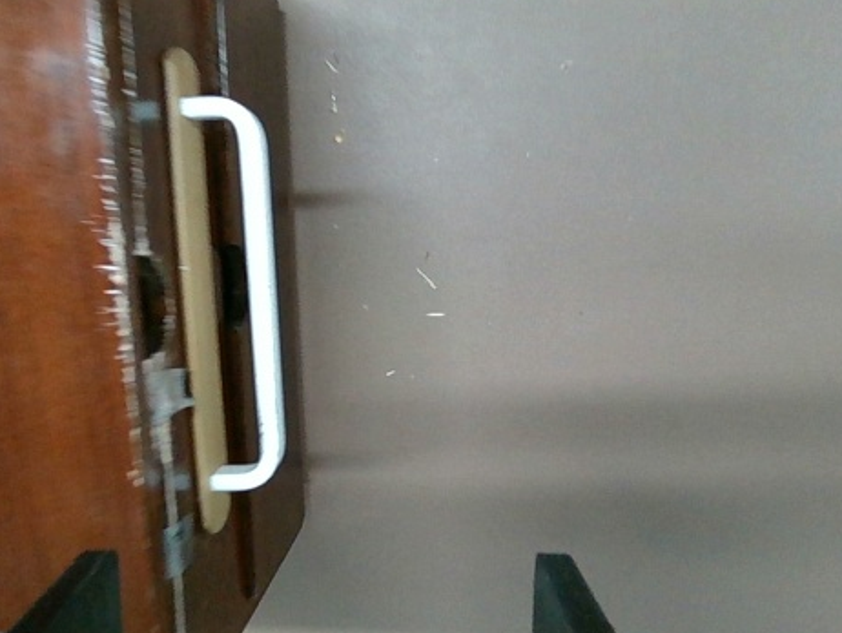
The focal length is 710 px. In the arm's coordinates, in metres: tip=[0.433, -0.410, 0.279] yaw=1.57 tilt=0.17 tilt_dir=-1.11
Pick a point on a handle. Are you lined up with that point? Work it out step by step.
Handle: at (232, 478)
Where the gripper would land: (425, 328)
Error right in the picture ≈ -0.070 m
Error up in the picture ≈ -0.034 m
Picture right, in the arm's axes = (cos(yaw), sin(yaw)) = (cos(1.57), sin(1.57)) = (0.001, 1.000)
Picture up, in the arm's axes = (-sin(yaw), cos(yaw)) = (-1.000, 0.001)
Move = error right × picture right + error up × picture up = -0.070 × (0.001, 1.000) + (-0.034) × (-1.000, 0.001) = (0.034, -0.070) m
Goal = tip + move = (0.433, -0.410) + (0.034, -0.070) = (0.467, -0.480) m
Length of the move = √(0.034² + (-0.070)²) = 0.078 m
Lined up (within 0.02 m)? 0.078 ≥ 0.02, so no
